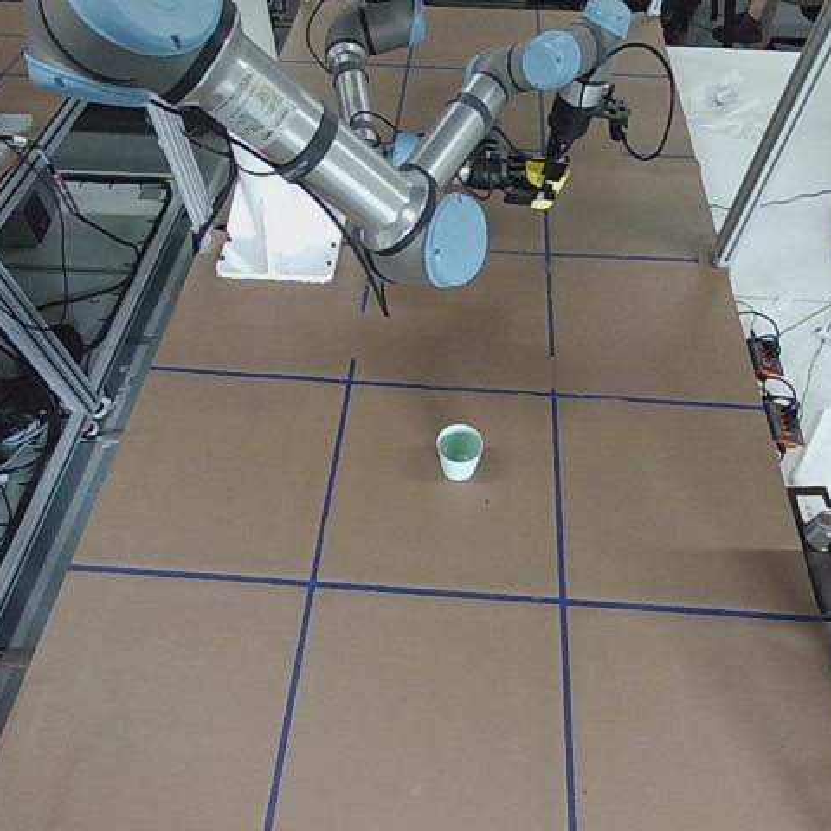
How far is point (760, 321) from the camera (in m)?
1.481
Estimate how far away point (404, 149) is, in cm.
123.2
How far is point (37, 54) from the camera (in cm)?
63.6
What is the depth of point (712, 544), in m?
1.059
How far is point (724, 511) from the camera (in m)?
1.094
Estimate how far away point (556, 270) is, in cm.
144.0
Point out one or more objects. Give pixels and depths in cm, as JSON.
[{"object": "orange black connector block", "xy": [781, 402], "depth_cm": 129.5}, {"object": "clear plastic bag", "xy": [719, 103], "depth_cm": 196.1}, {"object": "metal cup", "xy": [824, 525], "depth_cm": 109.6}, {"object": "aluminium frame post", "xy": [830, 28], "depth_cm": 101.7}]
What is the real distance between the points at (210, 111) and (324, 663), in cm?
75.0
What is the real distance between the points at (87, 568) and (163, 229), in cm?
193.0
